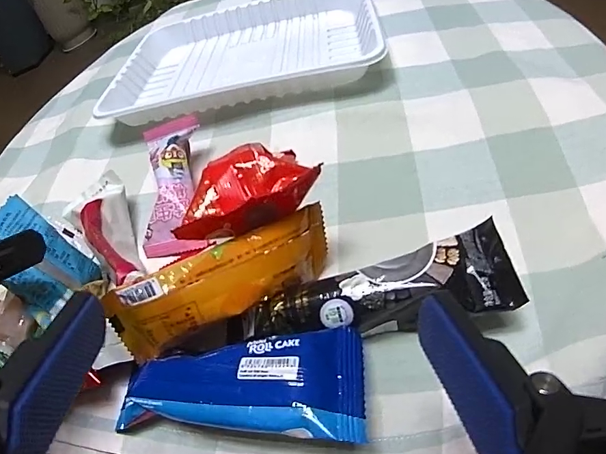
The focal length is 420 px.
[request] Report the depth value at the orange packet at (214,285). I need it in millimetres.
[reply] ~186mm
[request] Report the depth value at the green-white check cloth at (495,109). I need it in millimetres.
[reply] ~271mm
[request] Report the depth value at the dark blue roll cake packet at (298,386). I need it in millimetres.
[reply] ~152mm
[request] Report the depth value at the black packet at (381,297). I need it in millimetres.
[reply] ~177mm
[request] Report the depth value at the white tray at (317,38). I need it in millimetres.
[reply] ~418mm
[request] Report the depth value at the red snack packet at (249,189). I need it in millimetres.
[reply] ~205mm
